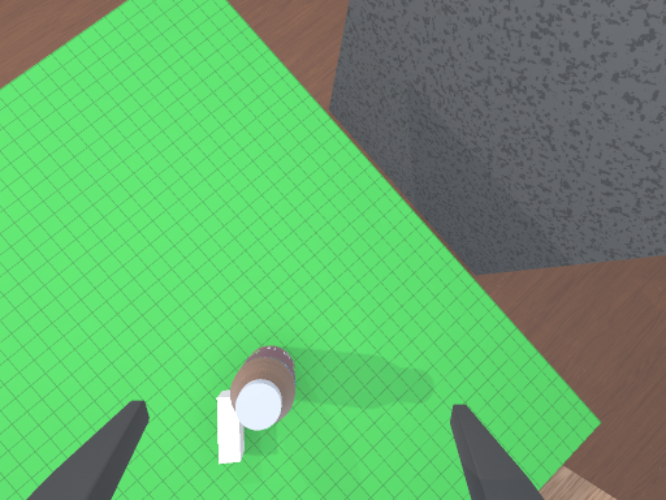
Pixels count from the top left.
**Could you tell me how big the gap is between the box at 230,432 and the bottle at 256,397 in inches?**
0.2

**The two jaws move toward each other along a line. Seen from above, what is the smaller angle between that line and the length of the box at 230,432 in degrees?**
86

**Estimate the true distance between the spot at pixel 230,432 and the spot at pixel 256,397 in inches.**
4.5

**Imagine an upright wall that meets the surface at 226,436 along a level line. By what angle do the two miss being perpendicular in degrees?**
0

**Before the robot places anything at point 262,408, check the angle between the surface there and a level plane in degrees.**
0

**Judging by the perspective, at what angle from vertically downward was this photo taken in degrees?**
8

